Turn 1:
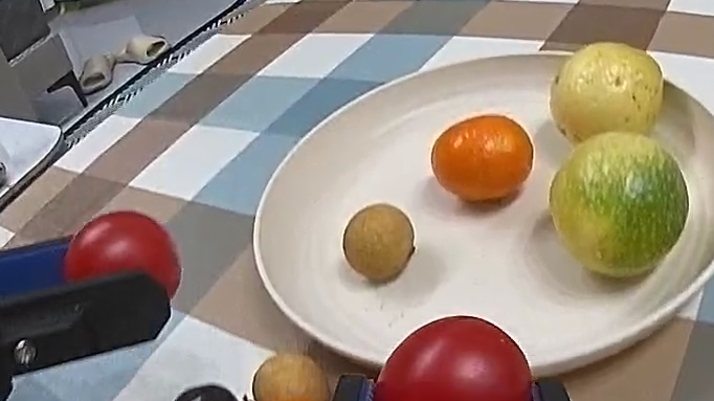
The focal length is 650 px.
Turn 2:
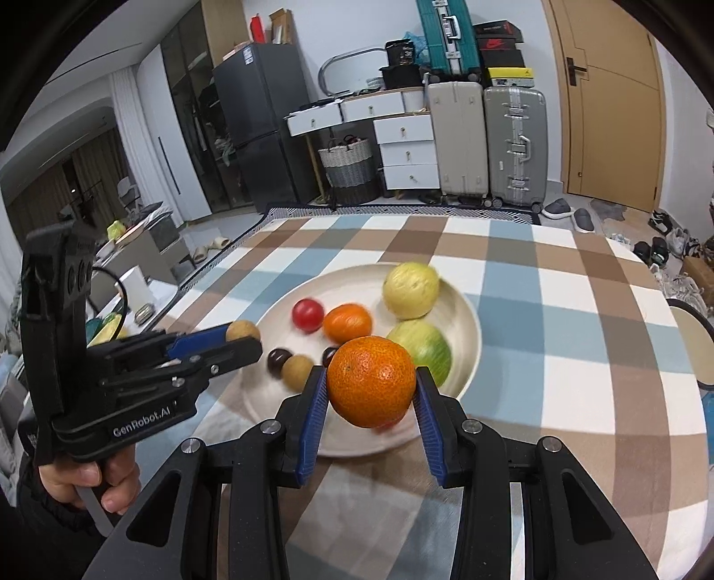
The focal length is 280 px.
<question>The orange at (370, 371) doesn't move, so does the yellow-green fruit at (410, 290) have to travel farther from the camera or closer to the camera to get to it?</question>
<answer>closer</answer>
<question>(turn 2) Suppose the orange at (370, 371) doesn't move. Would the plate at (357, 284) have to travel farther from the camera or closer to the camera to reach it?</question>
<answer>closer</answer>
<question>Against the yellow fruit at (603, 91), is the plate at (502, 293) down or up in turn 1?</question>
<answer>down</answer>
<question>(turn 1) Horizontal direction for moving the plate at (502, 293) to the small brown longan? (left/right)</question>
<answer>left</answer>
